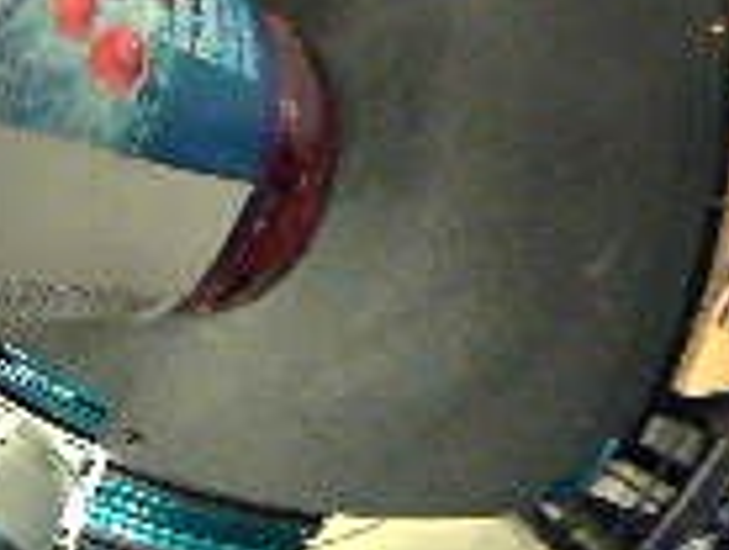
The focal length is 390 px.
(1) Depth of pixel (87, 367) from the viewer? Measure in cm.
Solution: 25.9
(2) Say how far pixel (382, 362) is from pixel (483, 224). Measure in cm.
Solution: 11.9
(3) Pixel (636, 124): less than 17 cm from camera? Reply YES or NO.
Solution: NO
